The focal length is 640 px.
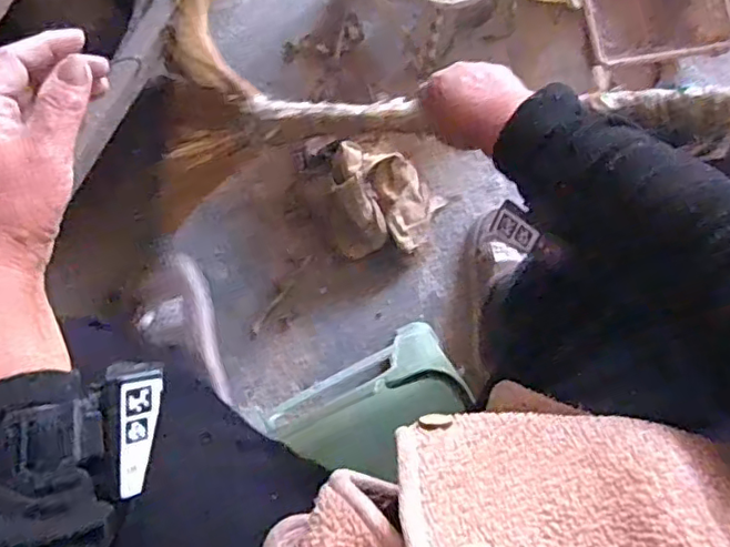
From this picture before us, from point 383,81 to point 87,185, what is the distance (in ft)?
1.64

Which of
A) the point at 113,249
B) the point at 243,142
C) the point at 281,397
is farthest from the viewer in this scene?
the point at 281,397

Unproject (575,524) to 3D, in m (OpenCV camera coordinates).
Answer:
(0.089, 0.103, 0.279)

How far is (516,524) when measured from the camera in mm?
294

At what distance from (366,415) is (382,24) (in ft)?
2.31

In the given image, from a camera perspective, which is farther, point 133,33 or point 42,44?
point 133,33

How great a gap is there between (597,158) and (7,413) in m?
0.37

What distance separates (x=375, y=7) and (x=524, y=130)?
68.4 cm

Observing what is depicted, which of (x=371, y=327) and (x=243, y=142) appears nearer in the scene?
(x=243, y=142)

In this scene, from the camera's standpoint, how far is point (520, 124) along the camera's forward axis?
0.47 m

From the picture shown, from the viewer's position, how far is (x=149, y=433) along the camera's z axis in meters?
0.38

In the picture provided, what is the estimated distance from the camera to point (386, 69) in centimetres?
106.5

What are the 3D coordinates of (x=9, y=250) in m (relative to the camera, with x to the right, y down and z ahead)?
(-0.183, -0.014, 0.336)

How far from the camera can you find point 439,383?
26.16 inches

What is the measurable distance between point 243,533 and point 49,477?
0.24 m

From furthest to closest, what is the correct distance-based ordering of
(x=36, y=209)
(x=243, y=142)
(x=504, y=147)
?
(x=243, y=142)
(x=504, y=147)
(x=36, y=209)

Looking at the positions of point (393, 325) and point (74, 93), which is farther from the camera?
point (393, 325)

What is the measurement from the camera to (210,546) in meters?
0.54

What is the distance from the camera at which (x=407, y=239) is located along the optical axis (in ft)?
3.23

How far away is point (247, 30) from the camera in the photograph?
109.4 cm

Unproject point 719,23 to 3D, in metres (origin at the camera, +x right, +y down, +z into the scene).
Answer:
(0.615, -0.434, 1.048)

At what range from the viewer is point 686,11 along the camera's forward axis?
3.510ft

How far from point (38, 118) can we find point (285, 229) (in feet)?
2.17
